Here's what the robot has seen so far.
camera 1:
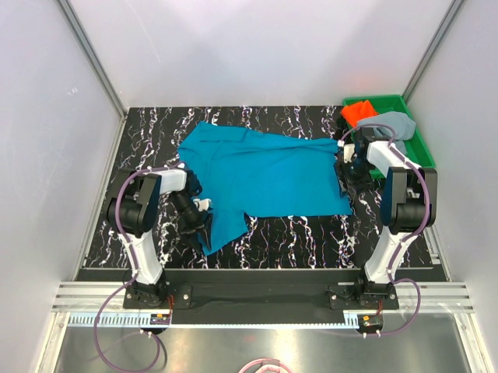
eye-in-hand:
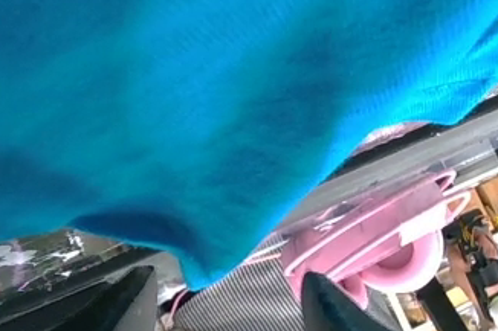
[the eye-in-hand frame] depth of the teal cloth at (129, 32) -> About 5.4 cm.
